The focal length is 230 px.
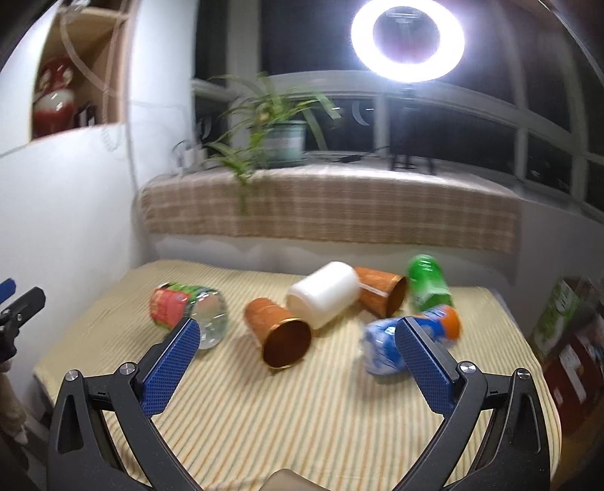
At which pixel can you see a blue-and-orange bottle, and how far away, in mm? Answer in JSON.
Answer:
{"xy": [382, 345], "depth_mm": 218}

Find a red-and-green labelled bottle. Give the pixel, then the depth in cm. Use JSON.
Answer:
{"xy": [189, 312], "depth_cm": 25.1}

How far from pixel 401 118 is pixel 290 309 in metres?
0.448

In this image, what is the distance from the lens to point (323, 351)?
28.7 centimetres

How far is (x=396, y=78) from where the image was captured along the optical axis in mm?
378

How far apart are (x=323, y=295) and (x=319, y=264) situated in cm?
19.0

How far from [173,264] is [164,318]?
0.946 ft

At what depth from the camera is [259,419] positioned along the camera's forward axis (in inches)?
7.76

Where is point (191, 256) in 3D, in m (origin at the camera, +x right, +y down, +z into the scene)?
(-0.280, 0.015, 0.568)

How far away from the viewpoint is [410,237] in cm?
41.5

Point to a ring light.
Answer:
(408, 38)

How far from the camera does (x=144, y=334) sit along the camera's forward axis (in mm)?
301

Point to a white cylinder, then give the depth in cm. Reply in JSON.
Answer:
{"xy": [325, 295], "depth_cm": 30.4}

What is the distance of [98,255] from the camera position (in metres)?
0.422

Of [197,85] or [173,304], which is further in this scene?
[197,85]

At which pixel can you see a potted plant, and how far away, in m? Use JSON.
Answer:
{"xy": [283, 142], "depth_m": 0.516}

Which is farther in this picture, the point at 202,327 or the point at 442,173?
the point at 442,173

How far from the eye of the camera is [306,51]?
87.3 centimetres

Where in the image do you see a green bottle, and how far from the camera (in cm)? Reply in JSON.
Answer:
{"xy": [429, 281], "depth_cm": 31.8}

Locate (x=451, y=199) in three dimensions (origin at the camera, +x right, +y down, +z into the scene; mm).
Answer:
(290, -97, 361)

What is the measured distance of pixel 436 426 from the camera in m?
0.160

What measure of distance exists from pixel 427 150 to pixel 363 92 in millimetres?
438

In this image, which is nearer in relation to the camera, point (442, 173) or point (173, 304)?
point (173, 304)
